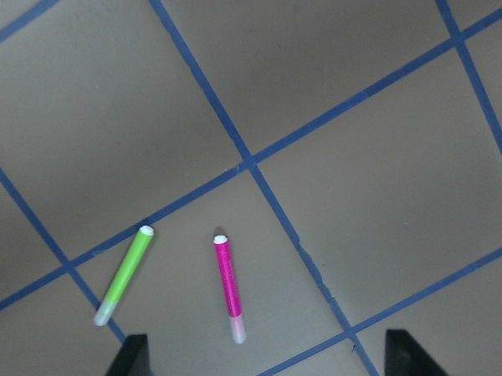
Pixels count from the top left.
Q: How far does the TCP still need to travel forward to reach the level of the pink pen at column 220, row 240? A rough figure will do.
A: About 0.26 metres
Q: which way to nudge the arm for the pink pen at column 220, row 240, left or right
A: Left
